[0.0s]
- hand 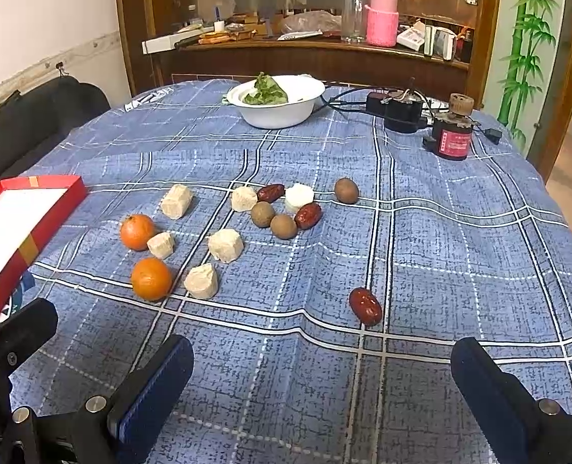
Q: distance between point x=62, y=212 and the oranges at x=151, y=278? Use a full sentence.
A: A straight line from point x=62, y=212 to the oranges at x=151, y=278 would be 8.8 inches long.
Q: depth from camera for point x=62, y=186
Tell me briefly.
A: The z-distance from the camera to point x=62, y=186 is 13.3 inches.
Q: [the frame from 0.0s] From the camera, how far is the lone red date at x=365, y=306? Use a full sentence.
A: The estimated depth of the lone red date at x=365, y=306 from the camera is 7.7 inches.
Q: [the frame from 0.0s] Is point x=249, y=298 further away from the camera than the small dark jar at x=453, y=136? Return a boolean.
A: false
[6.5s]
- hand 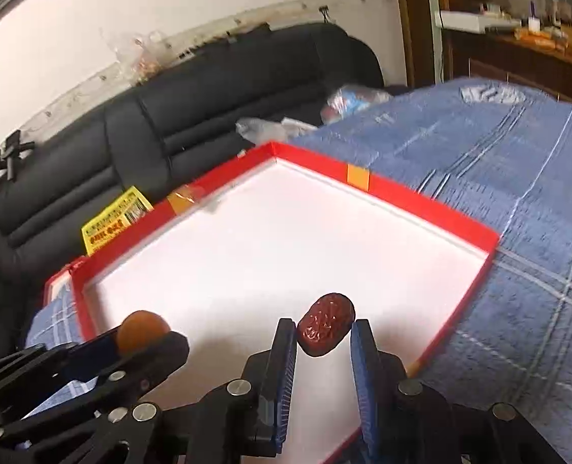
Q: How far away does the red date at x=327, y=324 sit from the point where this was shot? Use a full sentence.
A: Along the camera's viewing axis, the red date at x=327, y=324 is 4.6 inches out.
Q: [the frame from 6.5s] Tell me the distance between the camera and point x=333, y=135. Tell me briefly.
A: The z-distance from the camera to point x=333, y=135 is 15.3 inches.
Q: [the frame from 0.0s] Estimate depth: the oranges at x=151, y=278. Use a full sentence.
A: As far as I can tell, the oranges at x=151, y=278 are 8.4 inches from the camera.
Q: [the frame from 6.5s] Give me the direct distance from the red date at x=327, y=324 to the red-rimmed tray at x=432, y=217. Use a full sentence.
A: The actual distance between the red date at x=327, y=324 and the red-rimmed tray at x=432, y=217 is close to 5.9 inches.
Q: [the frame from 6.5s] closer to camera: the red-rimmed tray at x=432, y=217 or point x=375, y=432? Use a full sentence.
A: From the camera's viewpoint, the closer of the red-rimmed tray at x=432, y=217 and point x=375, y=432 is point x=375, y=432.
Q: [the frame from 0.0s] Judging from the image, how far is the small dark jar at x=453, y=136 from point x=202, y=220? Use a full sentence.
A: Measured point to point, the small dark jar at x=453, y=136 and point x=202, y=220 are 12.9 inches apart.
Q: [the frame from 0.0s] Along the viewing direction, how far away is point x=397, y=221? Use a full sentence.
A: Seen from the camera, point x=397, y=221 lies at a depth of 10.9 inches.
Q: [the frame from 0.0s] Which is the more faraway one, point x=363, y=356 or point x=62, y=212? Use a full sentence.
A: Looking at point x=363, y=356 and point x=62, y=212, the one further back is point x=62, y=212.
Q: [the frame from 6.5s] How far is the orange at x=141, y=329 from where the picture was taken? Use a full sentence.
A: In camera coordinates, the orange at x=141, y=329 has a depth of 5.7 inches.
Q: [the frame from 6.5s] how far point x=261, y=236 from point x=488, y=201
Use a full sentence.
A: The direct distance between point x=261, y=236 and point x=488, y=201 works out to 8.1 inches.
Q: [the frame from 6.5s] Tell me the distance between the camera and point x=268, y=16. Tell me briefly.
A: Looking through the camera, point x=268, y=16 is about 42.6 inches away.
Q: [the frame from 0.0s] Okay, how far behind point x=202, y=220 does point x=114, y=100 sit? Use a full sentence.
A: Subtracting the depth of point x=202, y=220 from that of point x=114, y=100 gives 43.0 inches.
